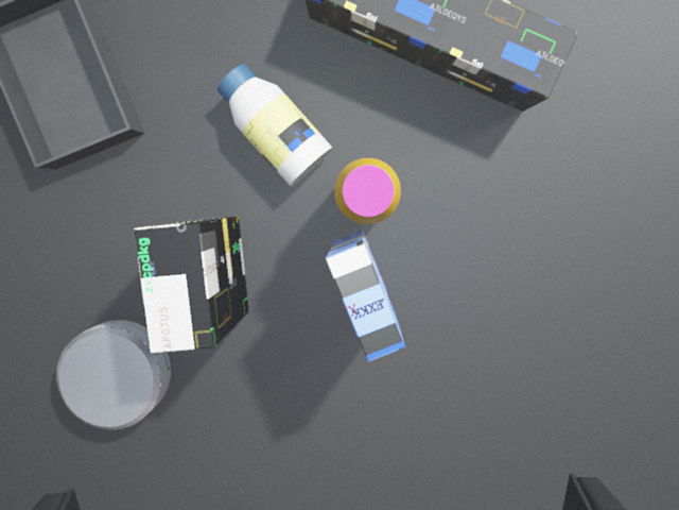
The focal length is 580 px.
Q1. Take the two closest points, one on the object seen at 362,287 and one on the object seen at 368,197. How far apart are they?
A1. ~0.4in

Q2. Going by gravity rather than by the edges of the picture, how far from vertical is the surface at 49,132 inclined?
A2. ~89°

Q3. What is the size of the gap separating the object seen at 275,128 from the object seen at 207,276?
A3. ~2.0in

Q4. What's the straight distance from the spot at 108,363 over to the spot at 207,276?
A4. ~6.0in

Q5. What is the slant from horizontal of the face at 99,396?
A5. ~0°

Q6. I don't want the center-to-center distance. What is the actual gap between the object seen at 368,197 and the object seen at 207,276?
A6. ~3.4in

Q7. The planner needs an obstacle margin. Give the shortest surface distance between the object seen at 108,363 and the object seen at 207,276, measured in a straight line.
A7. ~1.5in

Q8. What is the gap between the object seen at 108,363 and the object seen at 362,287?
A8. ~6.6in

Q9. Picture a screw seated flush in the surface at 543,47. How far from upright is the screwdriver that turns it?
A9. ~0°

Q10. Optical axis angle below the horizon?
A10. ~84°

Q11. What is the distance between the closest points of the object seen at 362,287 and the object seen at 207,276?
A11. ~3.1in

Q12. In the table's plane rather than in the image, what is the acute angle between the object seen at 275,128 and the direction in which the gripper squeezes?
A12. ~49°

